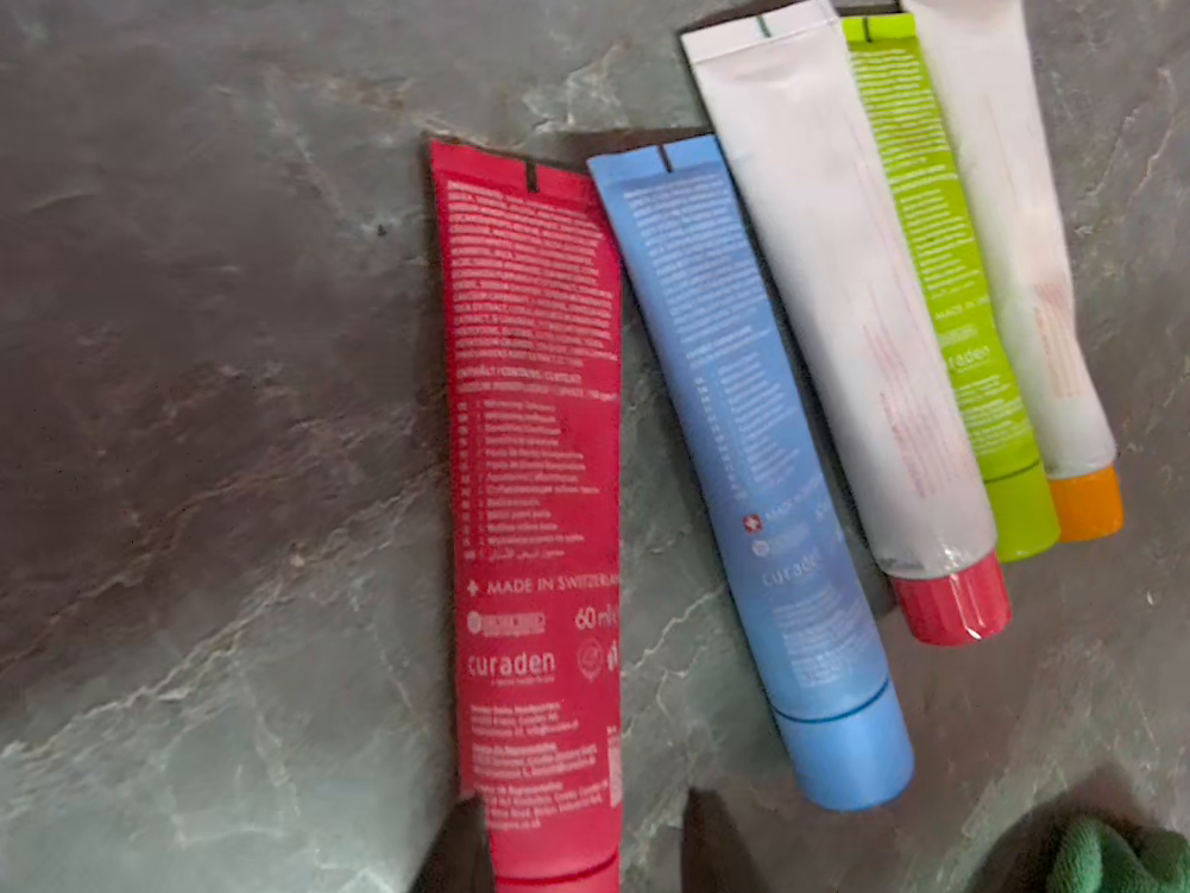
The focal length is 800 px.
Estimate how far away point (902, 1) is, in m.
0.25
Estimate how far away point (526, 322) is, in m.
0.16
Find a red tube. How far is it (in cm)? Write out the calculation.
Position in the image: (529, 251)
Edge pixels: (455, 587), (618, 580)
Size in the image = √((618 − 455)² + (587 − 580)²) = 163 px
True size ≈ 3.3 cm
Distance = focal length × true size ÷ size in the image = 800 × 3.3 ÷ 163 = 16.2 cm
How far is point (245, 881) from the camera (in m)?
0.14
